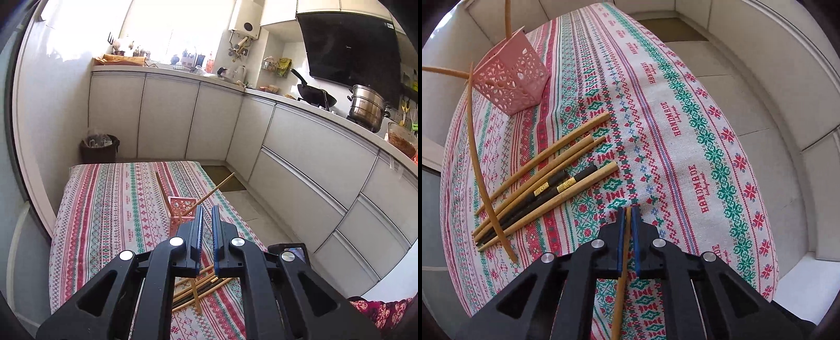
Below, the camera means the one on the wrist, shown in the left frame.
In three-dimensional space, how far apart are the wok @ column 316, row 95 and the dark bin @ column 98, row 149? Measure in centimetres. Digits only.

141

Give the depth of the dark bin @ column 98, row 149 relative to the camera. Measure in centimetres. Digits only.

77

what depth is the wok @ column 316, row 95 at
Measure in centimetres. Digits only.

81

